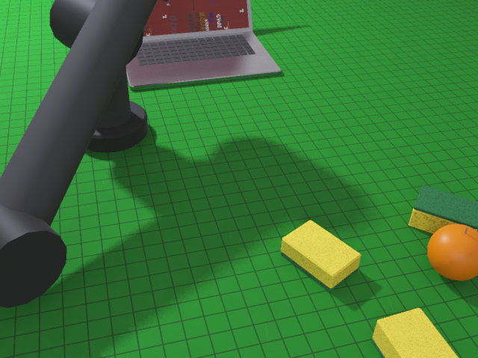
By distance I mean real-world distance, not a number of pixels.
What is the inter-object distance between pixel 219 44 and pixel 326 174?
1.680 ft

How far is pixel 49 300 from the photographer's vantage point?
2.223 feet

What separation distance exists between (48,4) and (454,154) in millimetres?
1114

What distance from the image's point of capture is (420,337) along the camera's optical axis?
60.3 centimetres

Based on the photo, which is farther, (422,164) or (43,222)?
(422,164)

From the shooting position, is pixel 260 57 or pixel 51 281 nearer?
pixel 51 281

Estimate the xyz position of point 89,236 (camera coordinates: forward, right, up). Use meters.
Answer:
(0.770, -0.213, -0.081)

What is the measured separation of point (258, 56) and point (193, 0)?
0.714 ft

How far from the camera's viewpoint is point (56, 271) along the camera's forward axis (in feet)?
2.118

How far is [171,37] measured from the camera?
128.6 centimetres

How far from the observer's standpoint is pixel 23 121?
100.3 cm

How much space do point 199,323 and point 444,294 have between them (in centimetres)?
32.1

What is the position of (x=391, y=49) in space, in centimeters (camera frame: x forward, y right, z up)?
(130.2, 36.7, 31.2)

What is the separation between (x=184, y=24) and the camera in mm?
1287

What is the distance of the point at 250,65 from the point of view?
3.892 ft

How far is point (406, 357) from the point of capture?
582 mm
